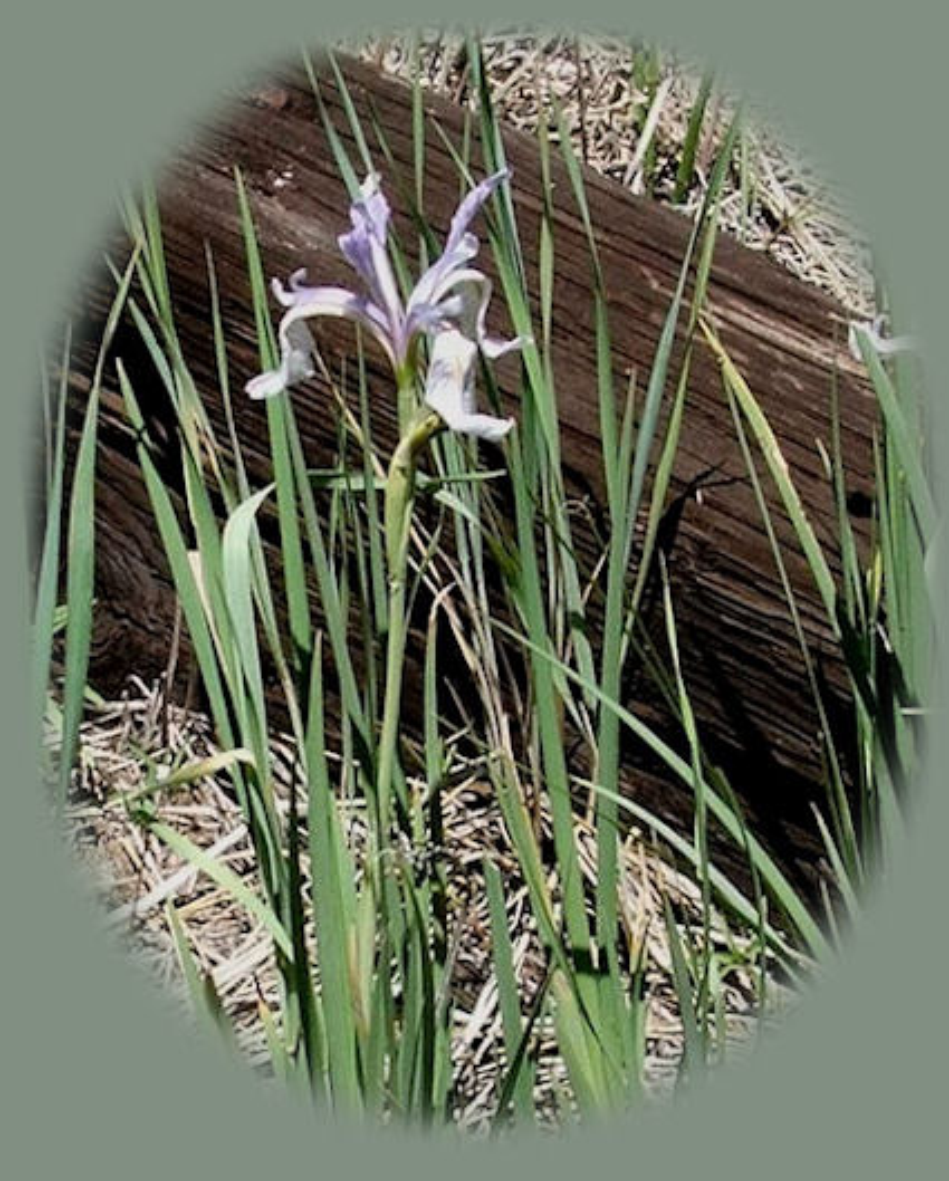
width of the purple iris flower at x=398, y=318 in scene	7.9 cm.
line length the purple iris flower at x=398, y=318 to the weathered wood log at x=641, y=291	31.8 cm.
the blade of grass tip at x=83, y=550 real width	0.8 cm.
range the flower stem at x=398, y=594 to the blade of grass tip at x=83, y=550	12.9 cm.
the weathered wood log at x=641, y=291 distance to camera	126.0 cm.
